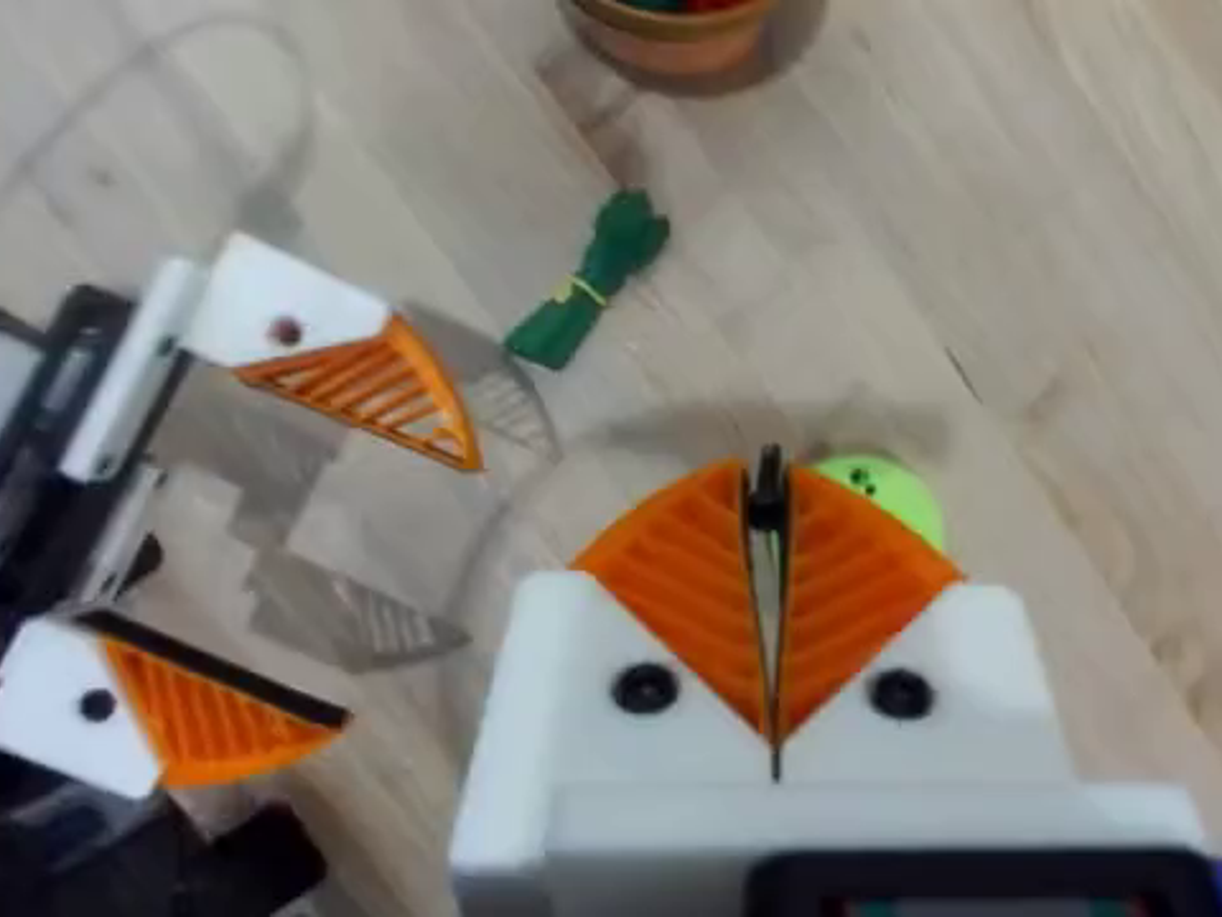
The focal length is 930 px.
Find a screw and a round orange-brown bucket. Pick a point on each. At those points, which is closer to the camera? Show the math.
Screw: pixel (645, 686), depth ≈ 14.3 cm
Round orange-brown bucket: pixel (663, 42), depth ≈ 40.3 cm
Depths: 14.3 < 40.3
Closer: screw
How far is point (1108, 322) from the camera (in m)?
0.50
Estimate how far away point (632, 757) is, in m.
0.13
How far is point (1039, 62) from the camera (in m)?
0.49
